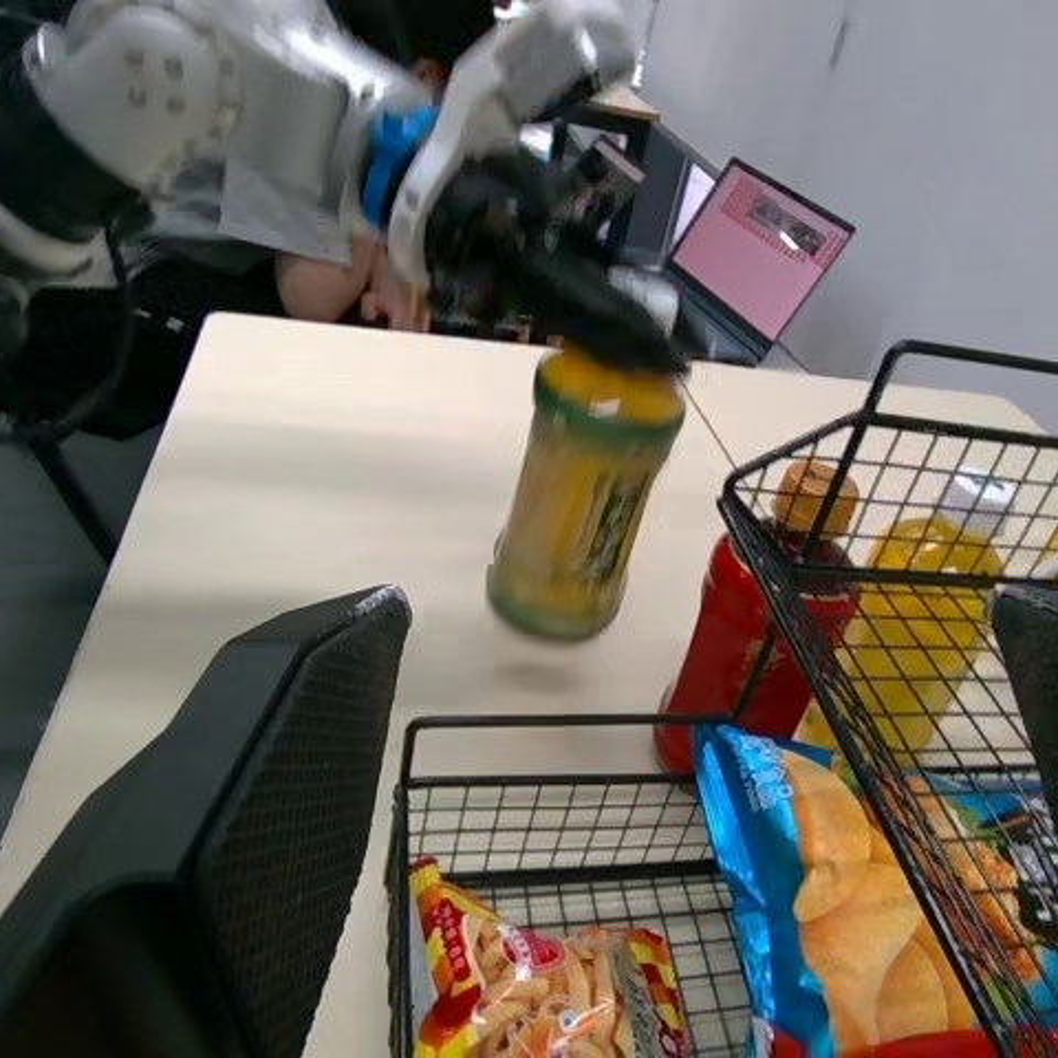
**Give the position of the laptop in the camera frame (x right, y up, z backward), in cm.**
[17.1, 42.9, -126.1]

